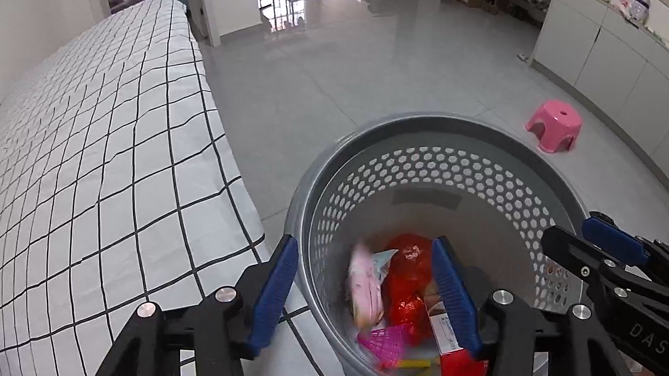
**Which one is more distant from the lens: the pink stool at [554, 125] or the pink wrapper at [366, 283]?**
The pink stool

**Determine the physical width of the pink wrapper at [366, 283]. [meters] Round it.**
0.04 meters

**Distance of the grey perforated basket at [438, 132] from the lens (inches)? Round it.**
11 inches

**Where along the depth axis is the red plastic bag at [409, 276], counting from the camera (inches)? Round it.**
14 inches

